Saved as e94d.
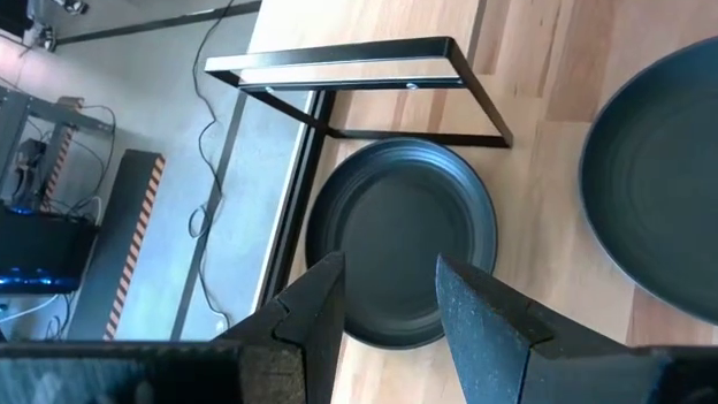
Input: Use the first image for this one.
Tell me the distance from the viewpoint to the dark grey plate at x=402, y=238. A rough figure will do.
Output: 366 millimetres
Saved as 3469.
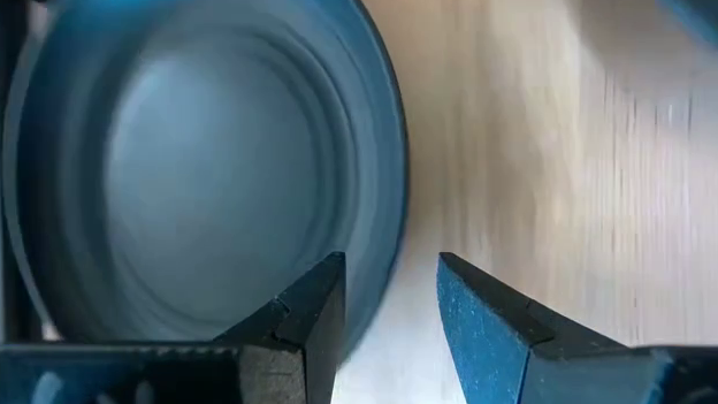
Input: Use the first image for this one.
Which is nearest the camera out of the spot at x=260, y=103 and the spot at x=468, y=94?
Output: the spot at x=468, y=94
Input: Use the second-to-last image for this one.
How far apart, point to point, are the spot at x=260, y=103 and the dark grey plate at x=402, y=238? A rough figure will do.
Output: 1662 millimetres
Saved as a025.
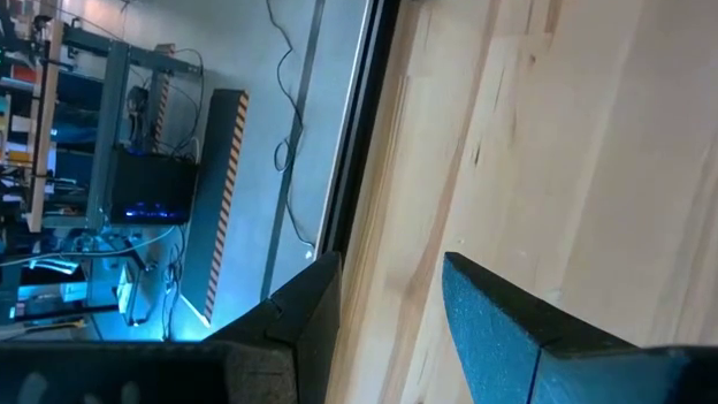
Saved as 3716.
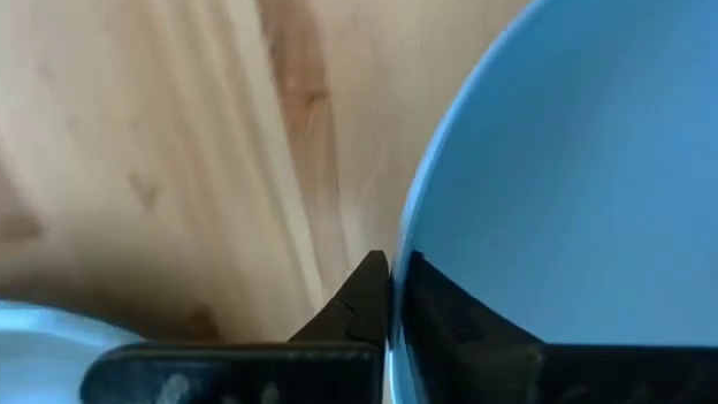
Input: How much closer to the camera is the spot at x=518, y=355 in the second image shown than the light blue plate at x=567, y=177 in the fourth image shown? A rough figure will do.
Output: 57 millimetres
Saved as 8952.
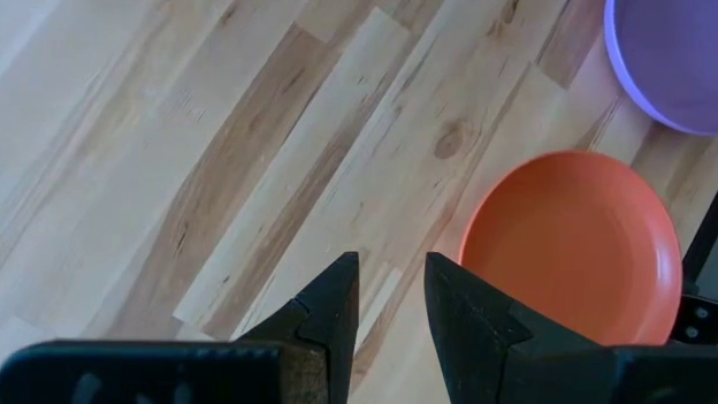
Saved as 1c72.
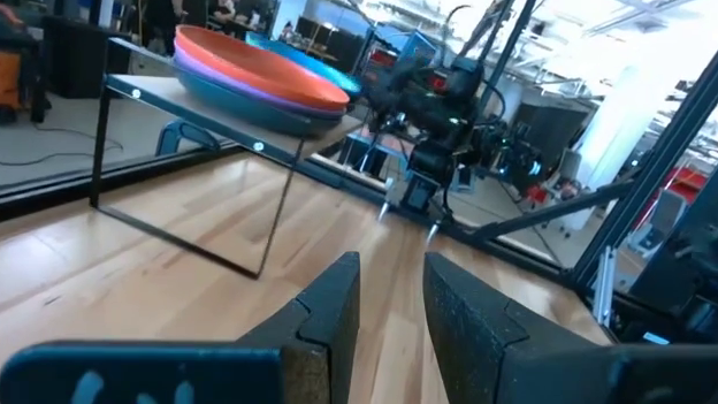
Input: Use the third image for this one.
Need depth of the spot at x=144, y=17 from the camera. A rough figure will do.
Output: 3754 millimetres
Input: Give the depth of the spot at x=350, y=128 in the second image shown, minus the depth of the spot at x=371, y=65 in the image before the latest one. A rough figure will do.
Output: -151 millimetres
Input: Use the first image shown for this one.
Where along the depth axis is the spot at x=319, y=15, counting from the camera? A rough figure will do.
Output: 283 millimetres
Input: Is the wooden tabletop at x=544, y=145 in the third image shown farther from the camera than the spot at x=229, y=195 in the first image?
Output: no
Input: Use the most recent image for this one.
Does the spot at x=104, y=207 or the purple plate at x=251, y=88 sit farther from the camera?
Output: the spot at x=104, y=207
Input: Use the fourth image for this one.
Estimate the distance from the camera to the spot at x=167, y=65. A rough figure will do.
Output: 110 millimetres
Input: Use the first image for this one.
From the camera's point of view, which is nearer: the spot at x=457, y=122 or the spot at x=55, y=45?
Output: the spot at x=457, y=122
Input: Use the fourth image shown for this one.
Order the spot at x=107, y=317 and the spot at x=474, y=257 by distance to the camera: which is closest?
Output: the spot at x=474, y=257
